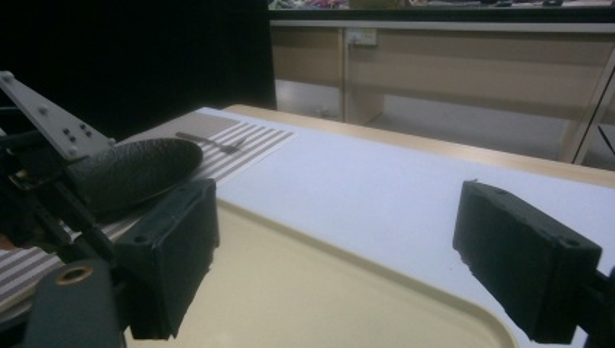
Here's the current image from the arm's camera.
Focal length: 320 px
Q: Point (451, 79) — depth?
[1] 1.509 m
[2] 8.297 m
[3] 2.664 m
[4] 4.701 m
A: [1] 1.509 m
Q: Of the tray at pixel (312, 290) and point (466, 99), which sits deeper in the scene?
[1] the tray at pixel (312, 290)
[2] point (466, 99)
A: [2] point (466, 99)
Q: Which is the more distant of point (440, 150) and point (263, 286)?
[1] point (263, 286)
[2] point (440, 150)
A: [2] point (440, 150)
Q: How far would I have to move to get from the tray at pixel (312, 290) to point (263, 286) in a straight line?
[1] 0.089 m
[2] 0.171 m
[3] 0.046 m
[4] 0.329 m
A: [3] 0.046 m
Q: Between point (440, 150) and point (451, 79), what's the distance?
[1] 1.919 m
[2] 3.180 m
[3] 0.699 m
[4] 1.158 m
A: [4] 1.158 m
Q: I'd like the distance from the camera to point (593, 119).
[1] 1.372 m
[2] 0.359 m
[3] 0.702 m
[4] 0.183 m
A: [1] 1.372 m
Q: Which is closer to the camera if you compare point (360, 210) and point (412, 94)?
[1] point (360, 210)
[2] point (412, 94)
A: [1] point (360, 210)
